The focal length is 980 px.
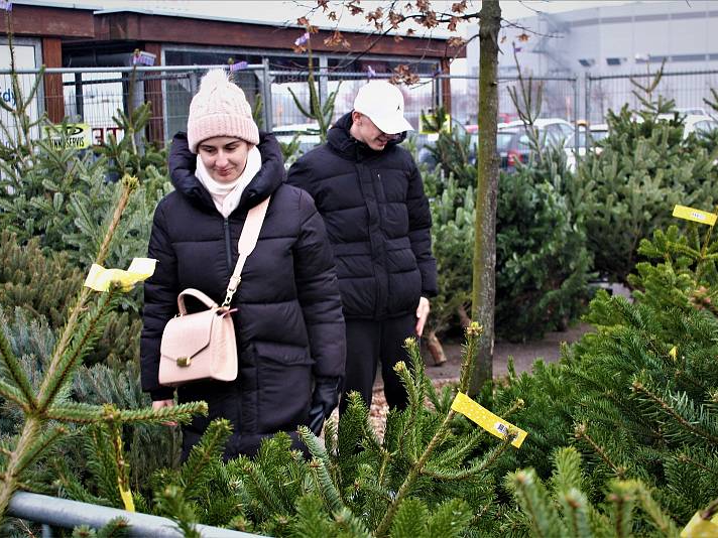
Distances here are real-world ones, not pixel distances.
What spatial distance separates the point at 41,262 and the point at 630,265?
18.3 feet

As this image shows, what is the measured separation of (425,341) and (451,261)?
0.78 m

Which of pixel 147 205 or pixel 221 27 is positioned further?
pixel 221 27

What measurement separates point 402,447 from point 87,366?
1950 millimetres

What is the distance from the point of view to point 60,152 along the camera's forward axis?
260 inches

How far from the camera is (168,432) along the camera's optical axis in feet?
10.2

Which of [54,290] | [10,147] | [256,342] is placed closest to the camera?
[256,342]

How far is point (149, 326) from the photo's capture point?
3435 mm

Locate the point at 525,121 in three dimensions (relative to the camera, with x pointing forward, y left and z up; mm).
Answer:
(10003, -1706, 1510)

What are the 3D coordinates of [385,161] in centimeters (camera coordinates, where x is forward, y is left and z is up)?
(475, -13, 52)

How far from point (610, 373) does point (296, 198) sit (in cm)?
154

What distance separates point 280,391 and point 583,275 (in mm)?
5032

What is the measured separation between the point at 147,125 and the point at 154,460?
22.7 feet

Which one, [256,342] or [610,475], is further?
[256,342]

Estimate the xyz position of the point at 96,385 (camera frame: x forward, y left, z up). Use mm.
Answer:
(3077, 821, -364)

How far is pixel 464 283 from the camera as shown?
769 cm

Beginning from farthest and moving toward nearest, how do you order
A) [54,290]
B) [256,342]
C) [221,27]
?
[221,27] > [54,290] > [256,342]

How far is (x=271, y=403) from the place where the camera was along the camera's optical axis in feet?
11.1

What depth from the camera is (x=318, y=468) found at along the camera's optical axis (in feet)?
5.77

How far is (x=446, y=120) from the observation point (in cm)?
972

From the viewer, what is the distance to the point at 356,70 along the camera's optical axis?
13.2 metres

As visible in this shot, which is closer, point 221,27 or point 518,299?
point 518,299

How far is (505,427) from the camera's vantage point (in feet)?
6.84
